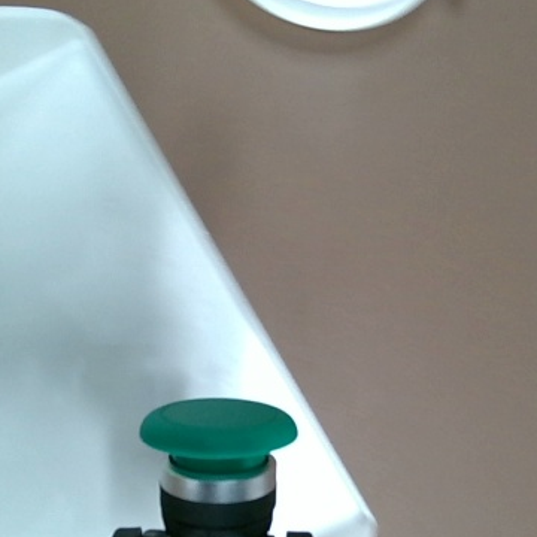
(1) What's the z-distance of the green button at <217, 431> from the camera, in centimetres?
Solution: 13.8 centimetres.
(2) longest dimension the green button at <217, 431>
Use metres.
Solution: Roughly 0.038 metres.
